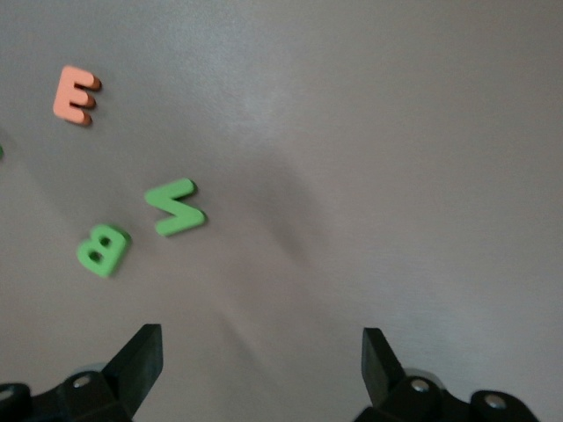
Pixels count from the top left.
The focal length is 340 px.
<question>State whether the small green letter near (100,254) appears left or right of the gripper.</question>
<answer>Left</answer>
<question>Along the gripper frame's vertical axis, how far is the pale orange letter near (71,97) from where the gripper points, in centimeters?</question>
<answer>13.1 centimeters up</answer>
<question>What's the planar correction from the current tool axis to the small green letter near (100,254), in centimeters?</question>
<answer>11.2 centimeters left; 3.0 centimeters up</answer>
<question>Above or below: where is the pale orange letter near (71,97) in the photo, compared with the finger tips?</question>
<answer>Above</answer>
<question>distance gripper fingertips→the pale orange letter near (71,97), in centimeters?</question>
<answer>18.8 centimeters</answer>
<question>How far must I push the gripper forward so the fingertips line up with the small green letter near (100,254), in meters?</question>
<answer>0.064 meters</answer>
